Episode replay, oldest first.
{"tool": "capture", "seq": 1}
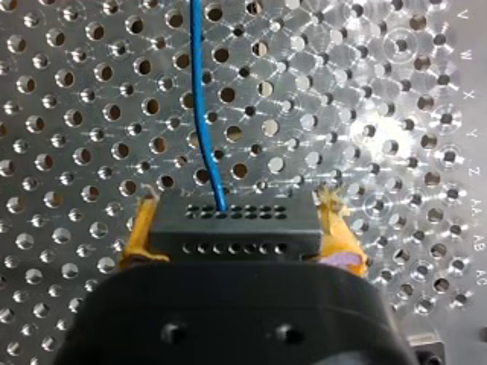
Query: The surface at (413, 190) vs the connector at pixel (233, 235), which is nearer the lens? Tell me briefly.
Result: The connector at pixel (233, 235).
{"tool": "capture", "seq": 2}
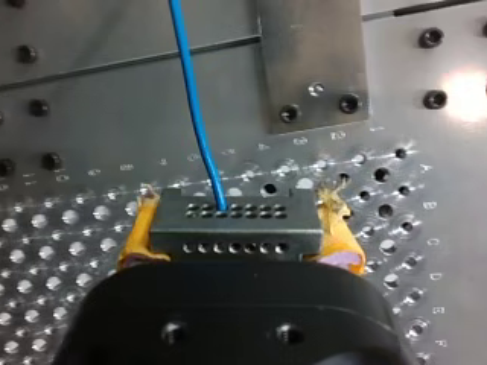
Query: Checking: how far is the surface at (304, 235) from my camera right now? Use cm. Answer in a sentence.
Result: The camera is 11.0 centimeters from the surface at (304, 235).
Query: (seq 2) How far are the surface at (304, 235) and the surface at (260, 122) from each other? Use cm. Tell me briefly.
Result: roughly 16.6 centimeters
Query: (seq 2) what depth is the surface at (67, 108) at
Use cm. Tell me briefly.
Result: 28.2 centimeters or so.
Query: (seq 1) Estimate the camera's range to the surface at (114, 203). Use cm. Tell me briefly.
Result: 24.7 centimeters, roughly.
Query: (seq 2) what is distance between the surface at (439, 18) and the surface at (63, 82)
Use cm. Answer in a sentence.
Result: It's about 21.7 centimeters.
